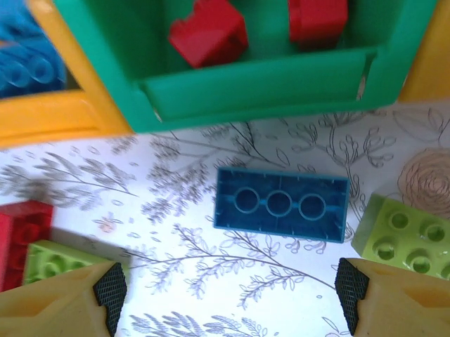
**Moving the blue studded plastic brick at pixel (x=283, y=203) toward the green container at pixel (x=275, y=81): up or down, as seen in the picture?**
Up

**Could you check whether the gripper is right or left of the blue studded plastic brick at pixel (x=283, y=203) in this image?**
Left

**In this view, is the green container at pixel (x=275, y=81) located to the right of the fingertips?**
Yep

